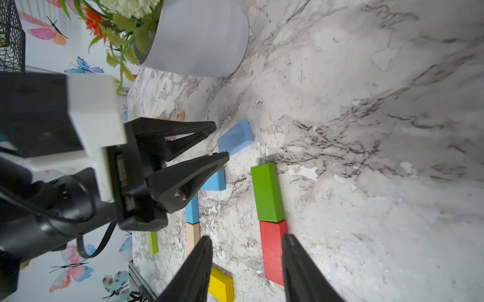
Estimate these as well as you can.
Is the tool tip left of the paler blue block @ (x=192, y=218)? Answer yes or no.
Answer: No
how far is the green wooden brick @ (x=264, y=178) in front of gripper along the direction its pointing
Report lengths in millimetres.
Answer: 98
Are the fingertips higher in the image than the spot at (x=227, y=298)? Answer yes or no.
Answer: Yes
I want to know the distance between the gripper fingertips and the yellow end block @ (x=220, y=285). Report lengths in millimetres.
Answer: 214
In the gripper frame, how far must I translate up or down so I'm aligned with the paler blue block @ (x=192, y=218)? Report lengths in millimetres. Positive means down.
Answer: +162
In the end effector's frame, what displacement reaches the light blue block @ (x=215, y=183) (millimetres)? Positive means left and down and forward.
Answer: (+44, +73, +151)
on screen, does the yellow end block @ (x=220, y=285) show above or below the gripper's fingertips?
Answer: Below
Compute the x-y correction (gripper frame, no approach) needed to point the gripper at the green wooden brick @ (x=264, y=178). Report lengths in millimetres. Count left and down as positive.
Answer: (-23, +27)
